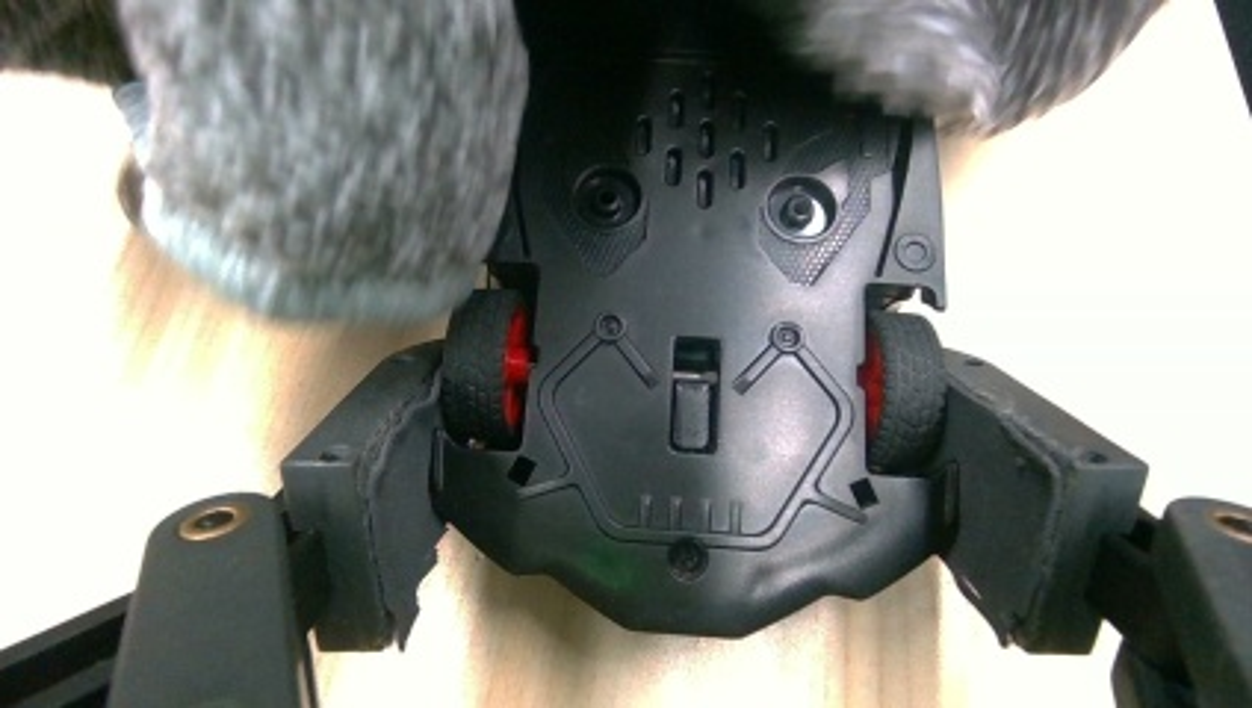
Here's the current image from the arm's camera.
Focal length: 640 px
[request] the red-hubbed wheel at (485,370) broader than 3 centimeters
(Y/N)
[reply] N
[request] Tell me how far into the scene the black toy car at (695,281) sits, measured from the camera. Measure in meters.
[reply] Estimated at 0.083 meters.
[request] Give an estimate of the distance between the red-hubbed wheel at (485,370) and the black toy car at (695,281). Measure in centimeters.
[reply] I get 2.9 centimeters.
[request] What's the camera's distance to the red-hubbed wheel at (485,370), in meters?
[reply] It's 0.081 meters away.
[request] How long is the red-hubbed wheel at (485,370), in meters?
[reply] It's 0.021 meters long.
